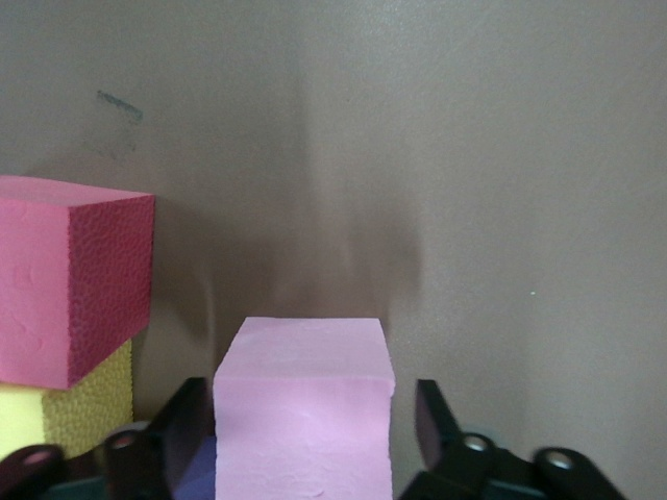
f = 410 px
so is the pink block seen at x=75, y=242 left of the tool tip or what

Yes.

What's the straight-line gap from fingertip to the yellow block seen at x=73, y=419 (centimeters)?

8.7 centimeters.

vertical offset, wrist-cam image, gripper line to the pink block seen at x=75, y=242
(Unit: centimeters)

Up 6.9 centimeters.

So how far away from us is the pink block seen at x=75, y=242 in this picture (centimeters)?

12.1 centimeters.

